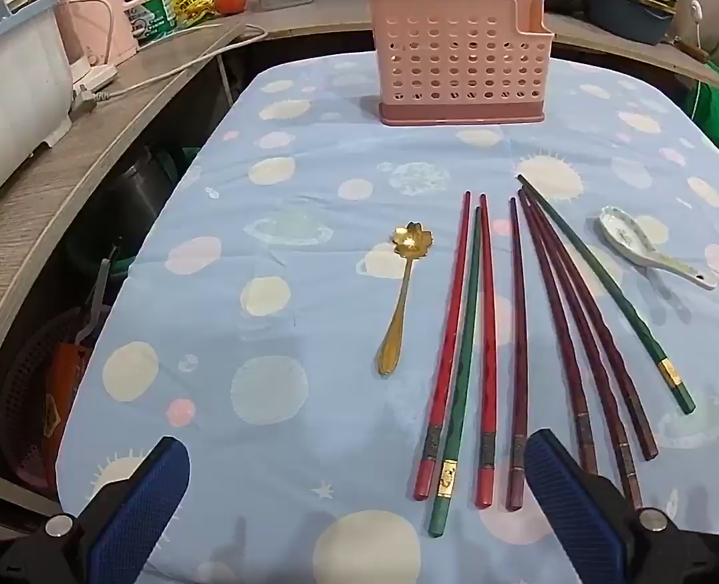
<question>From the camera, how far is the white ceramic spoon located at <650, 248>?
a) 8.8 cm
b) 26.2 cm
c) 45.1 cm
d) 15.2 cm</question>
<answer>b) 26.2 cm</answer>
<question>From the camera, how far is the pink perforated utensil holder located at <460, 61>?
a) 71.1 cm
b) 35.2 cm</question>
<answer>b) 35.2 cm</answer>
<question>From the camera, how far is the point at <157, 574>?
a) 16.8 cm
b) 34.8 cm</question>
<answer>a) 16.8 cm</answer>
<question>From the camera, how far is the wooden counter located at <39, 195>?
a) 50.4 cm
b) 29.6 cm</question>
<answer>b) 29.6 cm</answer>
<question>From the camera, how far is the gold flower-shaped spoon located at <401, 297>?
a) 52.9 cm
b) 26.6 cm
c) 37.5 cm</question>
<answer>b) 26.6 cm</answer>
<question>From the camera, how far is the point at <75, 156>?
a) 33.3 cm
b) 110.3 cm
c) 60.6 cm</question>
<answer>a) 33.3 cm</answer>
